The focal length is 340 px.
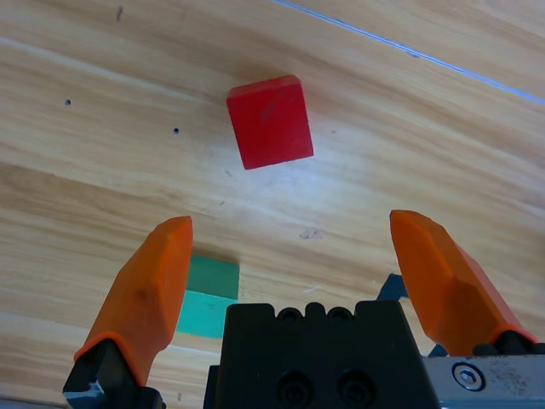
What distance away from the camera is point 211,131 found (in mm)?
217

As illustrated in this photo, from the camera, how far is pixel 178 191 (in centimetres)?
23.5

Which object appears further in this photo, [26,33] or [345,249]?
[345,249]

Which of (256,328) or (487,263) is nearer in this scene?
(256,328)

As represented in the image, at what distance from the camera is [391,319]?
0.209 feet

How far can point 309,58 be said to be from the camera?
0.20 metres

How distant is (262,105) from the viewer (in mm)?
173

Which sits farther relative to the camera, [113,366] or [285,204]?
[285,204]

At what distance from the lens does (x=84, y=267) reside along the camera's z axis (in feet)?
0.85

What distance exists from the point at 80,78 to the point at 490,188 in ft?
0.94

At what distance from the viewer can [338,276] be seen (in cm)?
27.4

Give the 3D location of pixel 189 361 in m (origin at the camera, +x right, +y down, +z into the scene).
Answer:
(-0.077, 0.145, 0.313)

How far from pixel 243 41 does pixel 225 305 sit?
6.65 inches

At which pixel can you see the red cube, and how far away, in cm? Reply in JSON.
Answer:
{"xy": [269, 123], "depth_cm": 17.8}

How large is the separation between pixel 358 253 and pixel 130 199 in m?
0.17

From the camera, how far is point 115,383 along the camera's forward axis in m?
0.07

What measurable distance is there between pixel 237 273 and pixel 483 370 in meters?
0.20

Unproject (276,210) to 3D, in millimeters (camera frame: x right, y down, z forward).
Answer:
(3, 3, 245)
